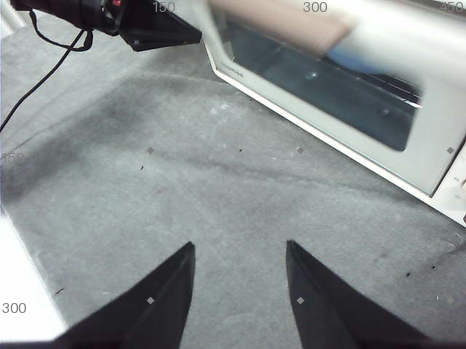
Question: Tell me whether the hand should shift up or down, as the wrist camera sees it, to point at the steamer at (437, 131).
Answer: Up

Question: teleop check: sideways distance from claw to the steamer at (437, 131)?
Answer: Right by 13.9 cm

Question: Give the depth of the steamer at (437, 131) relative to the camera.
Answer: 23.2 cm

